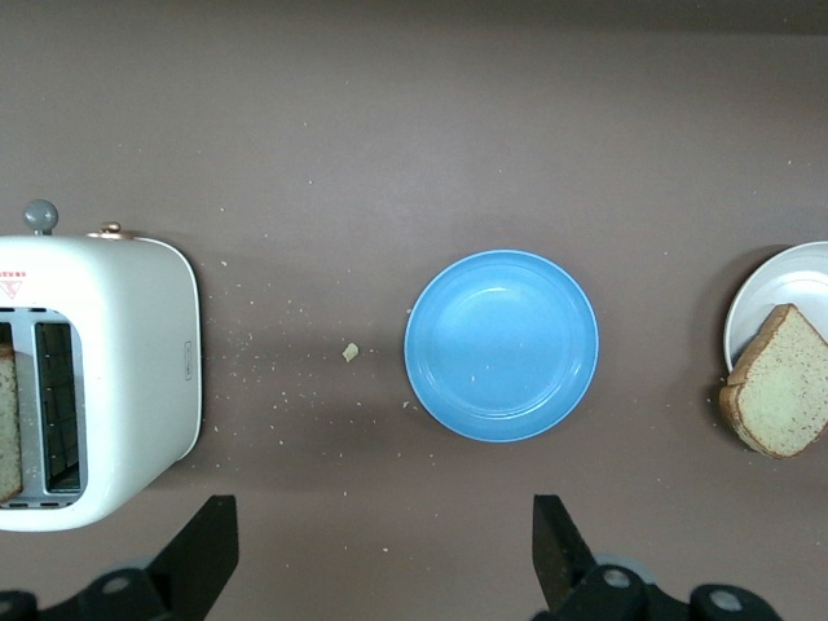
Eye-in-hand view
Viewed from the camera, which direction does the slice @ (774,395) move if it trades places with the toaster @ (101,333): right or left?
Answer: left
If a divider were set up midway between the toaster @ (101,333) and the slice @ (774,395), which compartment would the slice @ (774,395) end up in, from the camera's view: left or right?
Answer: right
